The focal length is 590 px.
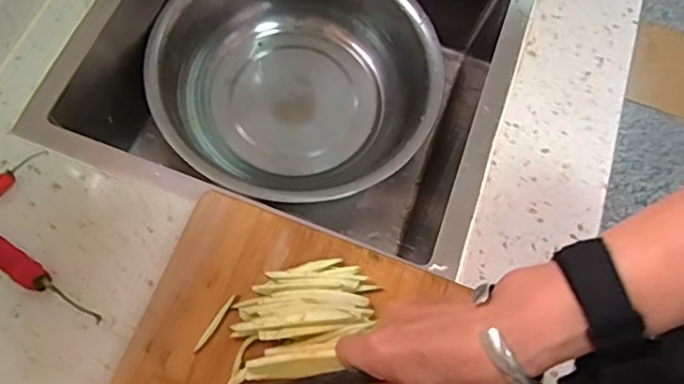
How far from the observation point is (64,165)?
0.52 metres

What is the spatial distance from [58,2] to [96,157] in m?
0.18

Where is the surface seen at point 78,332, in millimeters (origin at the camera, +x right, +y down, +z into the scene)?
(-214, 115, 471)

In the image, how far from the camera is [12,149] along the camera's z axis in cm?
52.3

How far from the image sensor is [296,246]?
19.63 inches

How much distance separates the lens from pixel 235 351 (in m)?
0.46

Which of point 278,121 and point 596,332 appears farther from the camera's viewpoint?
point 278,121

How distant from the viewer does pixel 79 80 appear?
2.635 feet

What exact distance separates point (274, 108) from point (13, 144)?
0.34 meters

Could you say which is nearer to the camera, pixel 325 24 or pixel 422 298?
pixel 422 298

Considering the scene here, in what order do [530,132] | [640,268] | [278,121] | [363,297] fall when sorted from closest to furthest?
[640,268], [363,297], [530,132], [278,121]

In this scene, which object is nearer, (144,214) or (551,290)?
(551,290)

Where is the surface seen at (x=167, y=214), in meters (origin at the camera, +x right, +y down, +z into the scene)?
(-0.154, 0.020, 0.514)

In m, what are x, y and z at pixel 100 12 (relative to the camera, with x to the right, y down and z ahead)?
(-0.260, -0.193, 0.614)

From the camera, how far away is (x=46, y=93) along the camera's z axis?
0.55m

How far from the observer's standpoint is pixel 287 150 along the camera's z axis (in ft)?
2.50

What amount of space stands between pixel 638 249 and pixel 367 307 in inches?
8.54

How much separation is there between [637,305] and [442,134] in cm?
51.5

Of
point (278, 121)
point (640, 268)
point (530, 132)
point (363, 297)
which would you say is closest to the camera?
point (640, 268)

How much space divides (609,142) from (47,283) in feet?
1.71

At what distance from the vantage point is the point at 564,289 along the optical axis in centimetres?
32.6

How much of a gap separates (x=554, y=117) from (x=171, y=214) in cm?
37.5

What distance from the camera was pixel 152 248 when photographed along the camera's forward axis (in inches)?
19.82
